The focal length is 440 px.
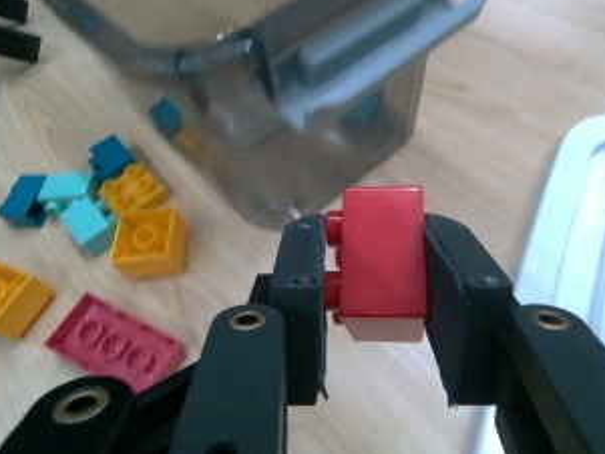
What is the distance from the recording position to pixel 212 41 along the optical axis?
13.5 centimetres

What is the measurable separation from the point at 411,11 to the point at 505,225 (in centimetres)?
12.3

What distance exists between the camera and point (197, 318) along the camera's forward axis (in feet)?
0.75

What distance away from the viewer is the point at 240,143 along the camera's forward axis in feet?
0.58

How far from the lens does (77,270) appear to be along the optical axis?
0.26 m

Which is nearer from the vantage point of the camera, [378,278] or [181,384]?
[181,384]

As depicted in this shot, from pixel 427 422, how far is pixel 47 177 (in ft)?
0.86

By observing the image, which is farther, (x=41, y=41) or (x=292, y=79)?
(x=41, y=41)

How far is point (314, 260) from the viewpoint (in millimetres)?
83

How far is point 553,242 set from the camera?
0.673ft

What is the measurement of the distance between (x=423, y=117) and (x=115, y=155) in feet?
0.65

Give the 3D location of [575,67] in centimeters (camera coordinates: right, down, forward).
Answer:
(18.6, -10.9, 28.1)

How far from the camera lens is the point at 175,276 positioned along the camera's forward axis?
246 millimetres

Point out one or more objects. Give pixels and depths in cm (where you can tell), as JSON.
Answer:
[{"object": "red building brick", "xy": [378, 262], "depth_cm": 9.4}, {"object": "grey latch", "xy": [354, 61]}]

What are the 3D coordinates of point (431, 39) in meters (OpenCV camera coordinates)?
(0.045, -0.066, 0.149)

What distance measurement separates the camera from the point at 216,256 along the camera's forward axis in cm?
24.9

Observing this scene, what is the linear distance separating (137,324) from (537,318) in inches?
7.86

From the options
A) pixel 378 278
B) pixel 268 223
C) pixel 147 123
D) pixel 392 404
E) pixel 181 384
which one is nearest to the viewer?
pixel 181 384
